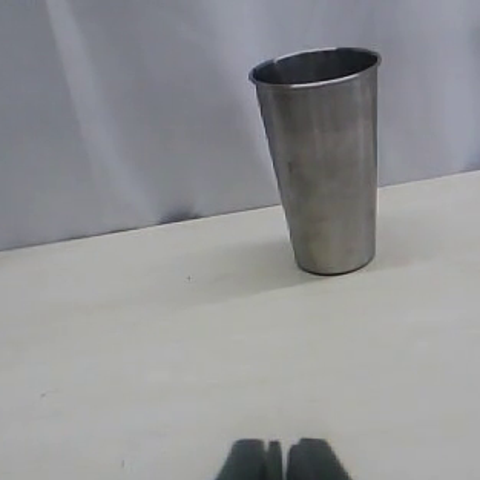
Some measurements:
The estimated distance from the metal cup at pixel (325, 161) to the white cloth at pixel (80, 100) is 237 mm.
